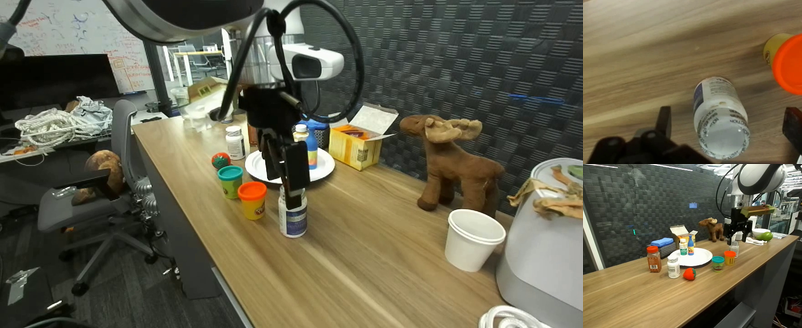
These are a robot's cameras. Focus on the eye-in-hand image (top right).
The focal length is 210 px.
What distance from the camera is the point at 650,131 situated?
115mm

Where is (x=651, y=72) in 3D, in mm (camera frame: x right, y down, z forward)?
(-45, -10, 231)

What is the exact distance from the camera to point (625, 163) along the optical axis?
10.6 centimetres

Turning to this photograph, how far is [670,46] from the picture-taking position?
0.727 ft

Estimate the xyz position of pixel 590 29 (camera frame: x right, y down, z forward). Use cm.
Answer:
(-10.4, -5.4, 21.6)

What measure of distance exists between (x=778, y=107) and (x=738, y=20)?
0.108m

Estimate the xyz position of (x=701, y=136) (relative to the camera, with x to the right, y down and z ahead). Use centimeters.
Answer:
(0.7, 4.1, 16.1)

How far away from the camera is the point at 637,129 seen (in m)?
0.256

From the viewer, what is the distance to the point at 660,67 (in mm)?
229

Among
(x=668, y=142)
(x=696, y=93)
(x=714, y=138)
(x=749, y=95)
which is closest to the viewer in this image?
(x=668, y=142)

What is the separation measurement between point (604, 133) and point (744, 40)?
0.639ft

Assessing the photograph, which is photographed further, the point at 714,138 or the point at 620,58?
the point at 620,58

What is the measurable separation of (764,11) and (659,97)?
14.1 centimetres

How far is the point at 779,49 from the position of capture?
6.74 inches

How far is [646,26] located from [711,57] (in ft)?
0.240

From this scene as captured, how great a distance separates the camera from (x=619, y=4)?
0.208 m

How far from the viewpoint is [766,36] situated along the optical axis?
218mm

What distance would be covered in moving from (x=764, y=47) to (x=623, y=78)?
0.500 feet

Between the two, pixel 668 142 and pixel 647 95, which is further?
pixel 647 95

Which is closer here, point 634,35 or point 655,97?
point 634,35

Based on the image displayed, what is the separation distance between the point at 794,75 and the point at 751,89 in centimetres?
6.4

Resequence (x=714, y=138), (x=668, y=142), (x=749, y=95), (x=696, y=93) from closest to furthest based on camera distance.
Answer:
(x=668, y=142), (x=714, y=138), (x=696, y=93), (x=749, y=95)

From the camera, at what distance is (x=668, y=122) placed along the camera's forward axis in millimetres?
134
